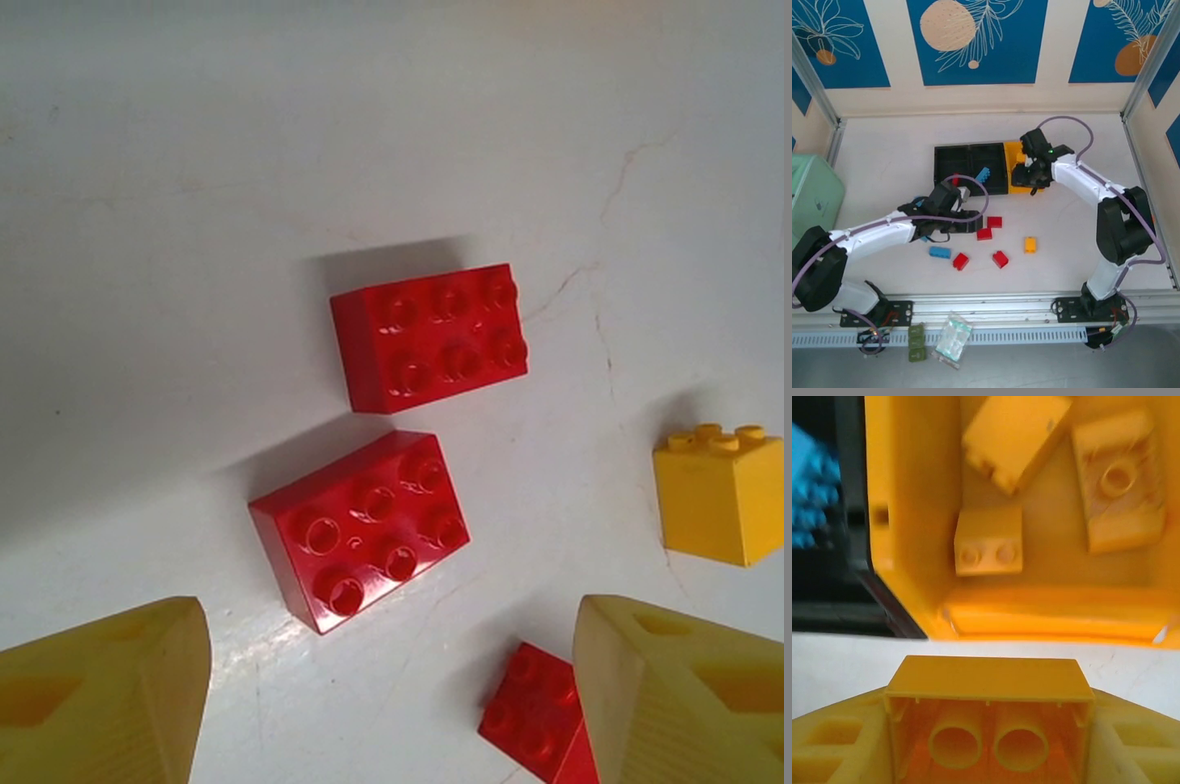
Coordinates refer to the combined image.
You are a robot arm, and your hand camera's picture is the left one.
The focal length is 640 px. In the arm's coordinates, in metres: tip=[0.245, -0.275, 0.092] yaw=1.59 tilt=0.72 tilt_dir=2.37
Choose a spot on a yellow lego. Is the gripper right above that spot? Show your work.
Yellow lego: at (722, 491)
Going straight down, the gripper lands at: (227, 544)
Offset right in the picture ≈ 0.162 m
Offset up in the picture ≈ 0.004 m
Picture right, in the arm's axes = (cos(yaw), sin(yaw)) = (cos(1.59), sin(1.59)) = (-0.019, 1.000)
Picture up, in the arm's axes = (-sin(yaw), cos(yaw)) = (-1.000, -0.019)
Move = offset right · picture right + offset up · picture up = 0.162 · (-0.019, 1.000) + 0.004 · (-1.000, -0.019) = (-0.007, 0.162) m
New position = tip + move = (0.245, -0.275) + (-0.007, 0.162) = (0.238, -0.113) m
Distance to move = √((-0.007)² + 0.162²) = 0.162 m
Lined up (within 0.02 m)? 0.162 ≥ 0.02, so no
